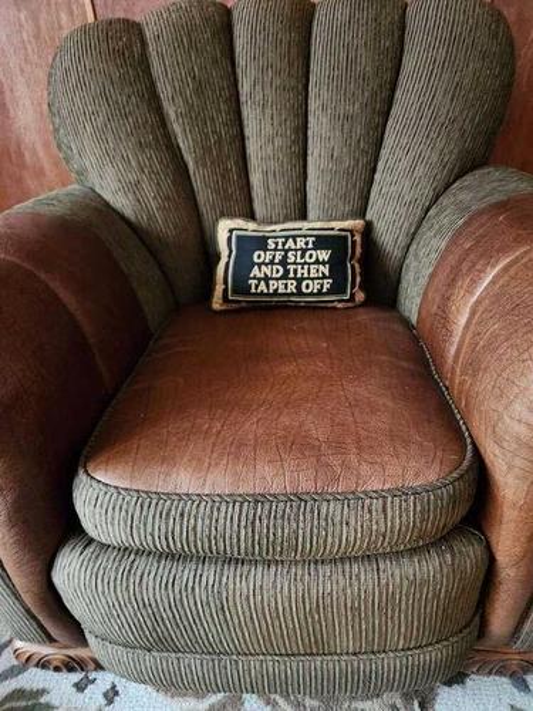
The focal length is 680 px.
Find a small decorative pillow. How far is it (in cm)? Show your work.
Pixel: (289, 263)
Endpoints: (218, 266), (360, 260)
Size in the image = √((360 - 218)² + (266 - 260)²) = 142 px
True size ≈ 26.0 cm
Depth = focal length · true size / size in the image = 680 · 26.0 / 142 = 124.5 cm
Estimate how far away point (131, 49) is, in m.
1.236
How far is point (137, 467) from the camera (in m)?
0.910
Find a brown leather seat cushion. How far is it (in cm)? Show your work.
Pixel: (279, 440)
Endpoints: (85, 454), (464, 428)
Size in the image = √((464 - 85)² + (454 - 428)²) = 380 px
True size ≈ 50.9 cm
Depth = focal length · true size / size in the image = 680 · 50.9 / 380 = 91.1 cm
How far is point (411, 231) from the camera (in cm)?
127.9
